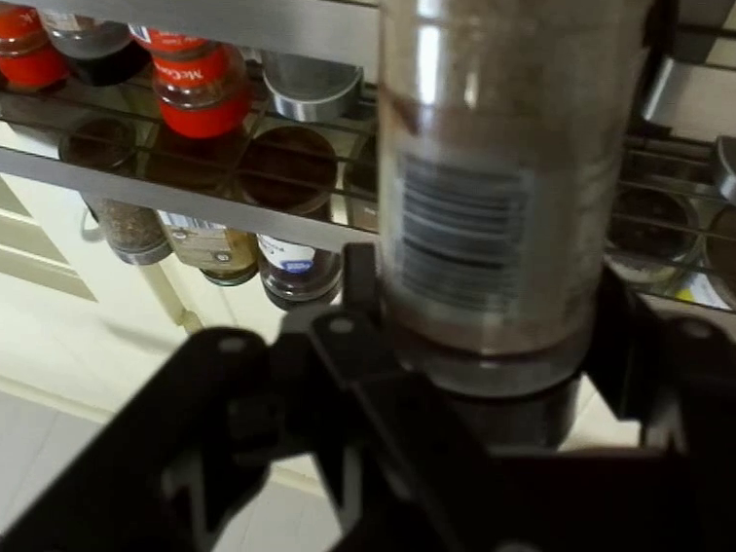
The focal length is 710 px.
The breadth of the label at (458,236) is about 2 cm.
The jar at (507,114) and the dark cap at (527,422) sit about 6 cm from each other.
